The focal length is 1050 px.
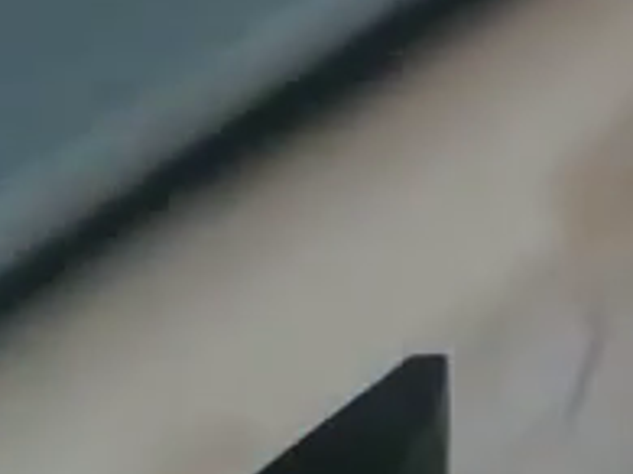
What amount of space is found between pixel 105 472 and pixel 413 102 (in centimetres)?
16.7

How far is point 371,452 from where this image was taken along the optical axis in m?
0.08

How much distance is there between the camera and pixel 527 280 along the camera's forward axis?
13.66 inches

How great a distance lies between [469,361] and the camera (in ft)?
1.10

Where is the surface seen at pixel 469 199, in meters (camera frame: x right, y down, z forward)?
(0.054, -0.013, 0.368)

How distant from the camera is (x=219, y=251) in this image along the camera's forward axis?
377 mm

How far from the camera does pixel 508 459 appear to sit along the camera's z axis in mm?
318

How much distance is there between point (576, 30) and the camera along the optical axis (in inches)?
15.69

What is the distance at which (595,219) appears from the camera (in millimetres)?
354

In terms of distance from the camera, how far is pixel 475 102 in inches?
15.34

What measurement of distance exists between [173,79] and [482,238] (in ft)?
4.17

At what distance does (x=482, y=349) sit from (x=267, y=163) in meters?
0.11

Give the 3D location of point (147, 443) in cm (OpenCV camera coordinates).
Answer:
(-5.1, 6.4, 34.5)

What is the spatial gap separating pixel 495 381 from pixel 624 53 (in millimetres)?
143

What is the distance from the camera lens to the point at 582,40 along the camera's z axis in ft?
1.30

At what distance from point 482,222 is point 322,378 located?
7.6 centimetres

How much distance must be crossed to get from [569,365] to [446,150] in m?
0.10

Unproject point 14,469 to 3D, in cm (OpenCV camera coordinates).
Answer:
(-9.1, 7.2, 34.9)
